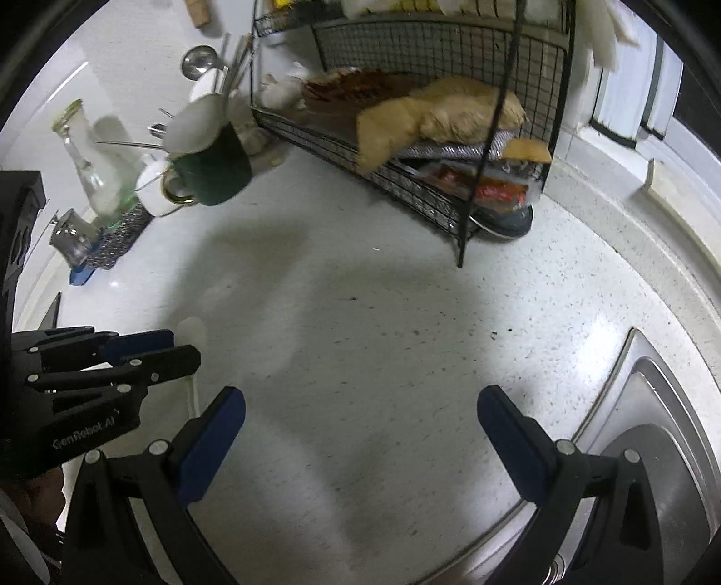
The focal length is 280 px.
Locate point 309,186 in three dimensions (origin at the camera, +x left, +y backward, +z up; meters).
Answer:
(0.054, -0.277, 0.114)

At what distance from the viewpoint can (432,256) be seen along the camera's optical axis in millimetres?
207

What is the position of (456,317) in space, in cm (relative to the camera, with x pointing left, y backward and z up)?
(-6.4, -17.9, -1.7)

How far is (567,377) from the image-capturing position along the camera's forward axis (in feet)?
0.467

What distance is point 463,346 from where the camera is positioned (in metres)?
0.168

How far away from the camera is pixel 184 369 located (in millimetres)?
116

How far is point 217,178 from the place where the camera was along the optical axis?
0.928ft

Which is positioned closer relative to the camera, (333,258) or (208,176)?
(333,258)

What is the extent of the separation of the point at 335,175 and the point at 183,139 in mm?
164

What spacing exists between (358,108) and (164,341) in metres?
0.269

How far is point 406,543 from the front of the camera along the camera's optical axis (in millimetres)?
109

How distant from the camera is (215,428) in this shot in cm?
7.7

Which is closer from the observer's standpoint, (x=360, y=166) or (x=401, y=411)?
(x=401, y=411)

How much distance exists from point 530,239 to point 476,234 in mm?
50

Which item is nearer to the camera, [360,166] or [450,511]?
[450,511]

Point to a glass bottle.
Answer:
[91, 165]

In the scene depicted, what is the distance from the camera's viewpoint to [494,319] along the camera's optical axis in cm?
17.4

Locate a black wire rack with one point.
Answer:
[482,165]

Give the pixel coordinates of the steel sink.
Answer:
(654, 451)

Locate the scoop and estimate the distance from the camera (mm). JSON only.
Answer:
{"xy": [191, 331], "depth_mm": 146}

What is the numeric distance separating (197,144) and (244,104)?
14.9 cm
